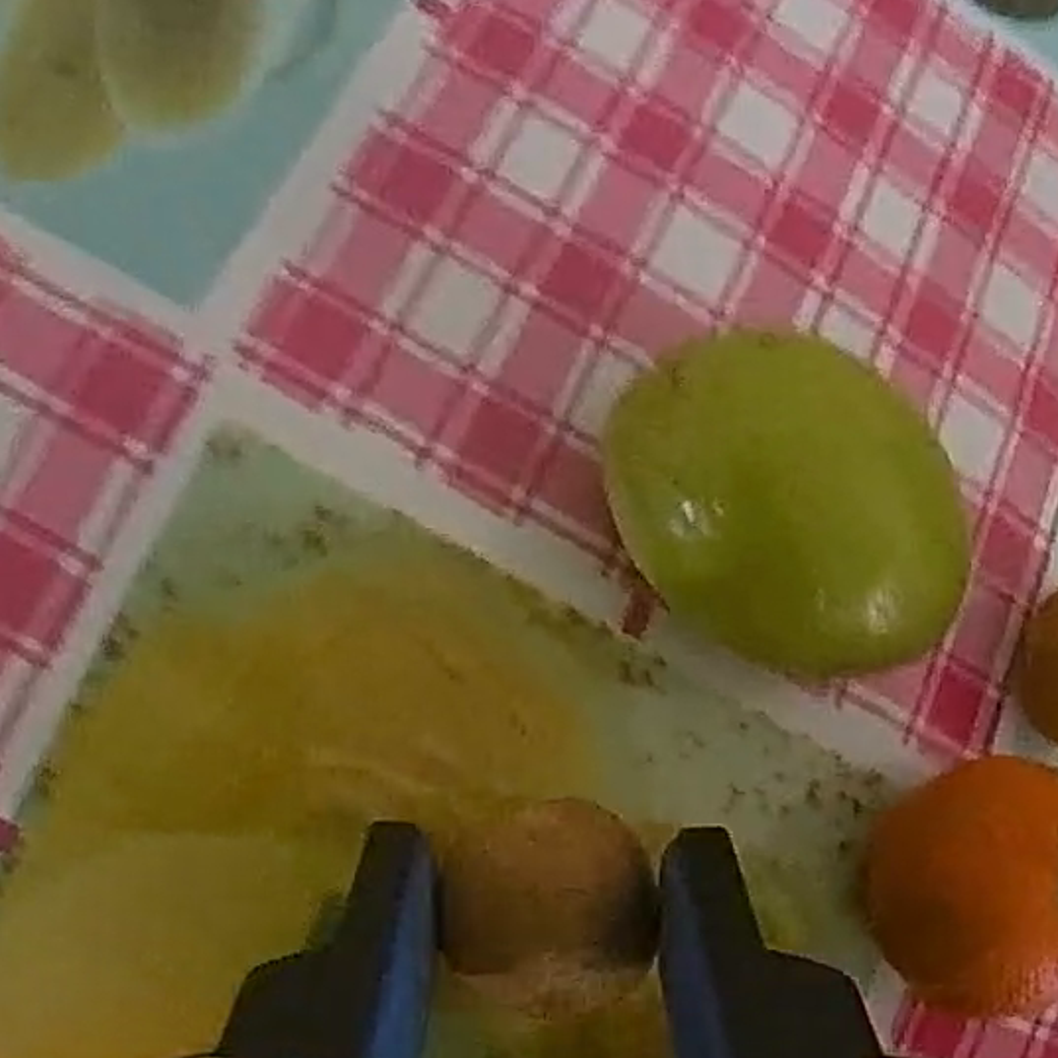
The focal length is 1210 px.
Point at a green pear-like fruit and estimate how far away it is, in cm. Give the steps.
Location: (785, 499)
Edge pixels: (728, 327), (845, 680)
Apparent span = sqrt((845 - 728)**2 + (680 - 327)**2) = 372 px
Real span ~ 4.4 cm
Distance = focal length * real span / apparent span = 1210 * 4.4 / 372 = 14.3 cm
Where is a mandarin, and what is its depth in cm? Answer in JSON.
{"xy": [991, 883], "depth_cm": 14.0}
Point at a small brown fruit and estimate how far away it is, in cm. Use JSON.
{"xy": [544, 889], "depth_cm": 12.1}
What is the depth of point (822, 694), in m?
0.165
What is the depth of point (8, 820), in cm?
12.8
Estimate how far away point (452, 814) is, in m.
0.145
